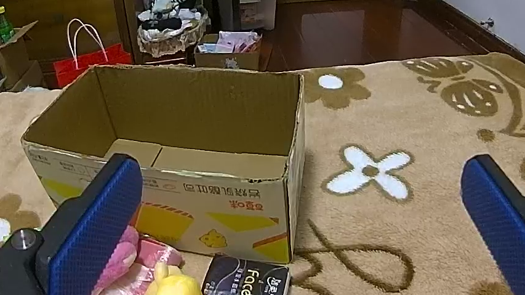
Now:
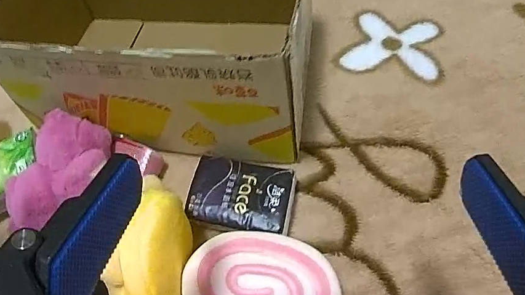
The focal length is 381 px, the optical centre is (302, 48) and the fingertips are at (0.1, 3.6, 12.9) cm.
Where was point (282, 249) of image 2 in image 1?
out of view
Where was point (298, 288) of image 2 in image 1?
out of view
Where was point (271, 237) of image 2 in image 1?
out of view
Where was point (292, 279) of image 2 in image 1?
out of view
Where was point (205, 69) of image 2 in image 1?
[225, 188]
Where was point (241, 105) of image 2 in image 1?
[249, 216]
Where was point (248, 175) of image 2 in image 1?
[252, 269]
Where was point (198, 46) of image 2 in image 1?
[220, 170]
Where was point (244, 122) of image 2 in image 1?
[251, 229]
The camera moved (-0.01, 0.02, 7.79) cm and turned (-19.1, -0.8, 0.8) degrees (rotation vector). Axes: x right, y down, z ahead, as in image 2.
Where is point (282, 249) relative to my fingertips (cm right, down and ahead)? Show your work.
In image 1: out of view, so can't triangulate
Depth ~ 16.8 cm
Right of the camera ~ -1.0 cm
Down from the camera ~ 9.9 cm
From the fingertips = (right, down, depth) - fingertips = (-1.0, 9.9, 16.8) - (0.1, 3.6, 12.9) = (-1.1, 6.3, 3.9) cm
Would closing now pinch that exact spot? no
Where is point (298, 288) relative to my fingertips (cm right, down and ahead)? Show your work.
In image 1: out of view, so can't triangulate
Depth ~ 15.5 cm
Right of the camera ~ -0.2 cm
Down from the camera ~ 11.4 cm
From the fingertips = (right, down, depth) - fingertips = (-0.2, 11.4, 15.5) - (0.1, 3.6, 12.9) = (-0.3, 7.8, 2.6) cm
Would closing now pinch that exact spot? no
